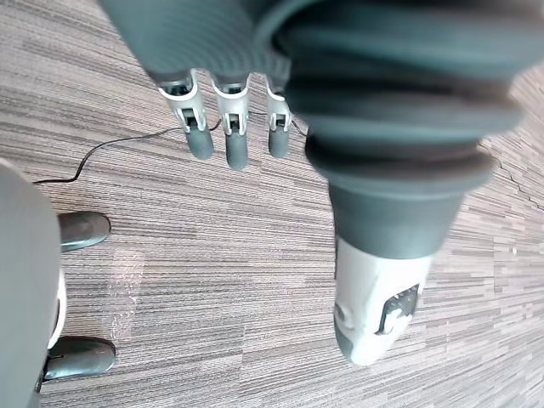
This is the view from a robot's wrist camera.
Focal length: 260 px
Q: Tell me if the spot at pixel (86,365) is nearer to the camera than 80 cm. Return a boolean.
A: true
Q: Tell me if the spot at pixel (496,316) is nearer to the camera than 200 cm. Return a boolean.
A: true
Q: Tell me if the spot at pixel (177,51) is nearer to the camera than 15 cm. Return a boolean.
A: true
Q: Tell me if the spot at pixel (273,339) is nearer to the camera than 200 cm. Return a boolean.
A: true
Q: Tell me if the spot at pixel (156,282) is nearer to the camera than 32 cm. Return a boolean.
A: false
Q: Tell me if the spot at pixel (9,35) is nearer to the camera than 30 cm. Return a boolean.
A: false
